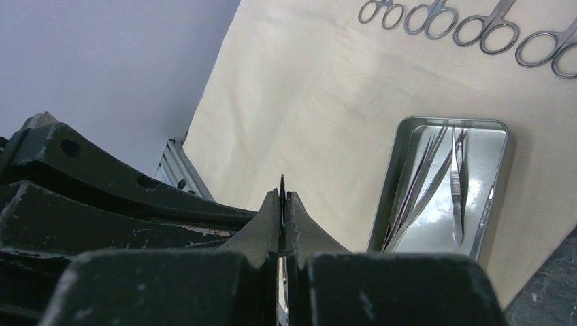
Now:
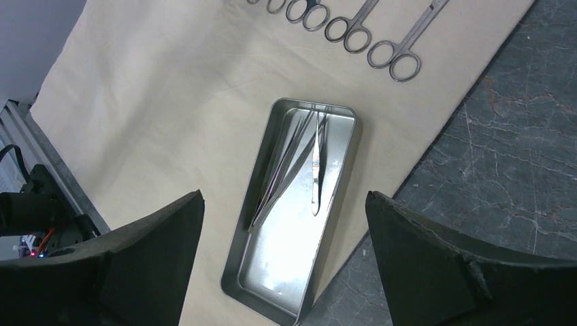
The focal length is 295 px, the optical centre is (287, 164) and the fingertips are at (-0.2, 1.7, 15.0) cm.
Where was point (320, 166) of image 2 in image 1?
[461, 189]
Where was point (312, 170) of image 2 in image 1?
[451, 193]
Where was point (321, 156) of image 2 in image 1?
[461, 177]
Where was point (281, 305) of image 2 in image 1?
out of view
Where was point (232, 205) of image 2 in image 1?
[359, 231]
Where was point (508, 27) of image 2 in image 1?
out of view
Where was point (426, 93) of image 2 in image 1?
out of view
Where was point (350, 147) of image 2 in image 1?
[502, 165]
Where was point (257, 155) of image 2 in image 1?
[384, 179]
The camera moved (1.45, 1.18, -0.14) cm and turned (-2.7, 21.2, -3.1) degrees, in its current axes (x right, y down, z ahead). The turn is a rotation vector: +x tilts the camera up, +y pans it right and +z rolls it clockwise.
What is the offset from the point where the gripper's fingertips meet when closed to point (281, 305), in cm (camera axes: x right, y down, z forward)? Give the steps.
Same point in image 1: out of view, so can't triangulate
Depth ~ 28.4 cm
Right of the camera ~ -0.5 cm
Down from the camera ~ 13.8 cm
Offset = (right, down, depth) - fingertips = (-0.5, 13.8, 28.4) - (-0.2, 1.7, 15.0) = (-0.3, 12.1, 13.4) cm
Would the fingertips close on that exact spot? no
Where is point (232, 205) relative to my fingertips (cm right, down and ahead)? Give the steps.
Same point in image 1: (359, 231)
Lens distortion: small
Corrected for the turn = (359, 231) rotated by (2.7, -21.2, 3.1) degrees = (245, 216)
Parallax in x = 245 - 232 = 13 px
Pixels from centre = 245 - 287 = -42 px
Depth = (focal length * move right - pixels from centre * move ahead) / parallax = (295 * 1.45 - (-42) * (-0.14)) / 13 = (427.75 - 5.88) / 13 = 421.87 / 13 = 32.5 cm
Right of the camera = (x - centre x) * depth / focal length = (232 - 287) * 32.5 / 295 = -6.1 cm
Down from the camera = (y - centre y) * depth / focal length = (205 - 164) * 32.5 / 295 = 4.5 cm
Offset = (right, down, depth) - fingertips = (-6.1, 4.5, 32.5) - (-0.2, 1.7, 15.0) = (-5.9, 2.8, 17.5) cm
Would the fingertips close on that exact spot? no
